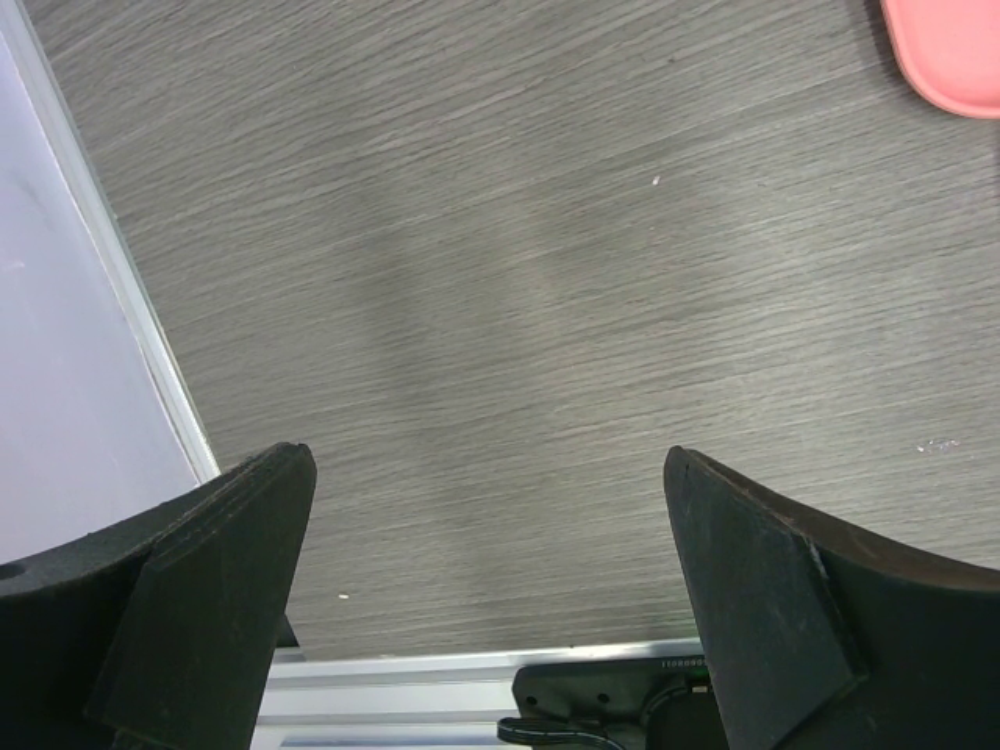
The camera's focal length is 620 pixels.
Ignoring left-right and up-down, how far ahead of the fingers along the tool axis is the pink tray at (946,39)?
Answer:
~5.3 in
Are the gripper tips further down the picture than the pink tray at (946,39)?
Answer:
Yes
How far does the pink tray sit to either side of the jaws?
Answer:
Right by 6.0 in
